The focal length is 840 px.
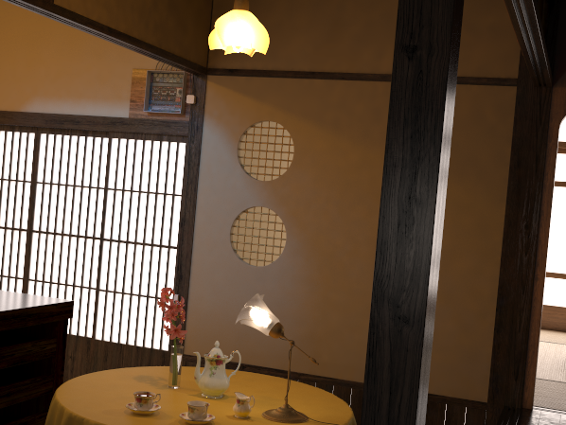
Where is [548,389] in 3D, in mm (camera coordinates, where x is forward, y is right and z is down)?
(5891, 1869, 1246)

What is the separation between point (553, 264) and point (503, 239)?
27.5ft

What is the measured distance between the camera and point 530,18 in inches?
137

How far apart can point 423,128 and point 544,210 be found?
3.90m

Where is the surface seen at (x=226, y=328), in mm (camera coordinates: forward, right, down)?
(5907, -396, 821)

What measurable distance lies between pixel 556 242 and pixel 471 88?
8438mm

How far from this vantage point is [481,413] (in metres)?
5.30

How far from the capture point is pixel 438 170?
1.54 metres

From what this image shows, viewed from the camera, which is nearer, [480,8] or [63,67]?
[480,8]

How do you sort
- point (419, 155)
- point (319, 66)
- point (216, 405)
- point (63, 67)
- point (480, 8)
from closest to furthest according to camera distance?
point (419, 155) < point (216, 405) < point (480, 8) < point (319, 66) < point (63, 67)

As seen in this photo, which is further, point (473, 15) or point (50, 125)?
point (50, 125)

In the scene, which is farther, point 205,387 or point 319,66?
point 319,66

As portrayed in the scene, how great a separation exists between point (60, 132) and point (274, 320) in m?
2.68

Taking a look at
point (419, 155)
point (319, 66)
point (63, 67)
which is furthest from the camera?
point (63, 67)

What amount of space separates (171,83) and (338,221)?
1591 millimetres

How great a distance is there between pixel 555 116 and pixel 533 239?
772mm

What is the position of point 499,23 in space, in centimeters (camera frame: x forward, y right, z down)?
(531, 137, -120)

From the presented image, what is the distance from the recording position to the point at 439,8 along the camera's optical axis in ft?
5.07

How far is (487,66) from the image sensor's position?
5.33m

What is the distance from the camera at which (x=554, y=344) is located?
8.14 m

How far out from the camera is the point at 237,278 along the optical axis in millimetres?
5883

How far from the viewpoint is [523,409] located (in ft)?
17.0

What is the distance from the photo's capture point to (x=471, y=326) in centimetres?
533
